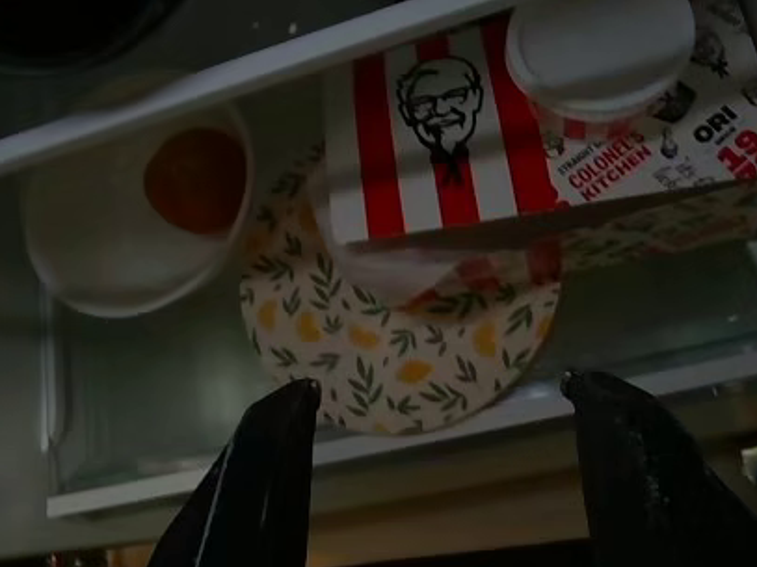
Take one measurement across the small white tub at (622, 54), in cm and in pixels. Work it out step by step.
Real size ~ 6.8 cm
Endpoints: (517, 87), (694, 32)
Apparent size = sqrt((694 - 517)**2 + (87 - 32)**2) = 185 px
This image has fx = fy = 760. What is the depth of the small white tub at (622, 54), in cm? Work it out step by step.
Depth = focal length * real size / apparent size = 760 * 6.8 / 185 = 27.9 cm
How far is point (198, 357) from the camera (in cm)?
46.1
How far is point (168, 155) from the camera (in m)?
0.430
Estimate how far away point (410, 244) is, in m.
0.322
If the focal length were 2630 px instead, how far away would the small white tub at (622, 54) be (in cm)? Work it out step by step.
Depth = focal length * real size / apparent size = 2630 * 6.8 / 185 = 96.7 cm
